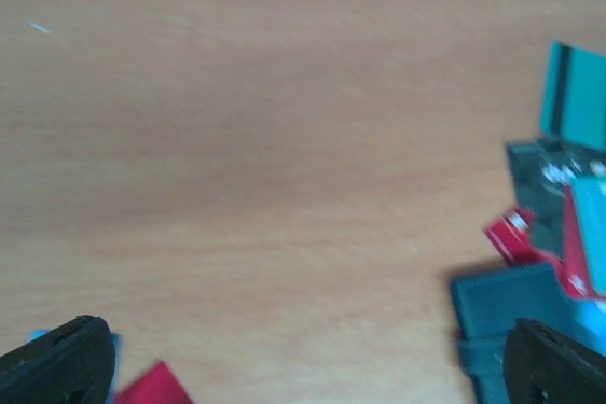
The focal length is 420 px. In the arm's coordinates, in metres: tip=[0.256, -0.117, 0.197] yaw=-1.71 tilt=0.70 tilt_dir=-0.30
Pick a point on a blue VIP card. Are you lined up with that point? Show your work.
Blue VIP card: at (576, 105)
Where the gripper would land, going straight down: (270, 311)
Error right in the picture ~ 0.239 m
Error up in the picture ~ 0.163 m
Picture right, in the arm's axes = (cos(yaw), sin(yaw)) = (cos(-1.71), sin(-1.71)) = (-0.139, -0.990)
Picture up, in the arm's axes = (-sin(yaw), cos(yaw)) = (0.990, -0.139)
Move = error right * picture right + error up * picture up = 0.239 * (-0.139, -0.990) + 0.163 * (0.990, -0.139) = (0.128, -0.259) m
New position = tip + move = (0.256, -0.117) + (0.128, -0.259) = (0.384, -0.376) m
Length of the move = sqrt(0.128**2 + (-0.259)**2) = 0.289 m
Lined up (within 0.02 m)? 0.289 >= 0.02, so no
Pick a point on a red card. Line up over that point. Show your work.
Red card: at (576, 282)
Where the gripper would land, going straight down: (270, 311)
Error right in the picture ~ 0.219 m
Error up in the picture ~ 0.023 m
Picture right, in the arm's axes = (cos(yaw), sin(yaw)) = (cos(-1.71), sin(-1.71)) = (-0.139, -0.990)
Picture up, in the arm's axes = (-sin(yaw), cos(yaw)) = (0.990, -0.139)
Move = error right * picture right + error up * picture up = 0.219 * (-0.139, -0.990) + 0.023 * (0.990, -0.139) = (-0.008, -0.220) m
New position = tip + move = (0.256, -0.117) + (-0.008, -0.220) = (0.248, -0.337) m
Length of the move = sqrt((-0.008)**2 + (-0.220)**2) = 0.220 m
Lined up to begin with (within 0.02 m)? 0.220 >= 0.02, so no
